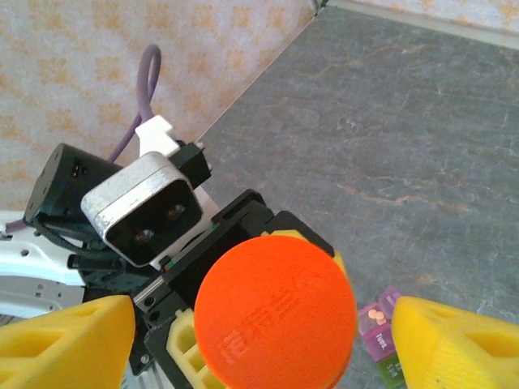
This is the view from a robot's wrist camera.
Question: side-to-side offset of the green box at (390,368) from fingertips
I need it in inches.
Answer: 5.5 in to the right.

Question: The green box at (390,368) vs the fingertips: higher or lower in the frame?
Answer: Lower.

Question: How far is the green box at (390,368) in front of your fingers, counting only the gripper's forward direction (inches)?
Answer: ~6.1 in.

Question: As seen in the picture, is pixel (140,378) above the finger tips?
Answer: No.

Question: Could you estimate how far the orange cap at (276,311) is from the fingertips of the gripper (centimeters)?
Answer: ~0.4 cm.

